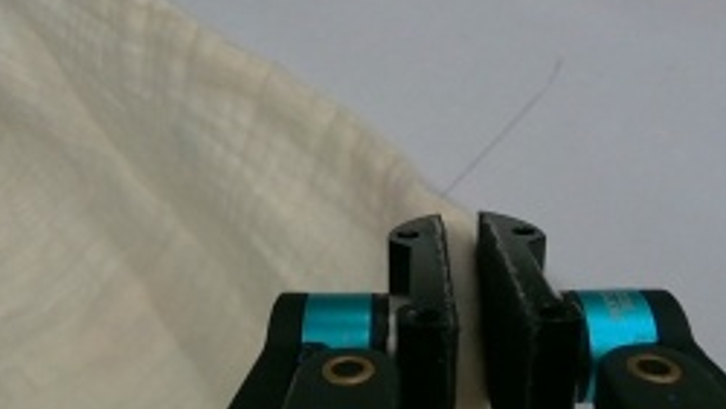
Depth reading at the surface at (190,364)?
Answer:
0.194 m
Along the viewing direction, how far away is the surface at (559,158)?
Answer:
0.199 m
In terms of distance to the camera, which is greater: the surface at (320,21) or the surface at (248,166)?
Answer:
the surface at (320,21)
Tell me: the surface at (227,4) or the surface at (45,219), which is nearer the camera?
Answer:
the surface at (45,219)
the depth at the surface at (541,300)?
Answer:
0.079 m
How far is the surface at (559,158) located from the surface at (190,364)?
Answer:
0.132 m
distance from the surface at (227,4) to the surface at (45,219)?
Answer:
0.129 m
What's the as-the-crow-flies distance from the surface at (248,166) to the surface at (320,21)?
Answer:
0.104 m
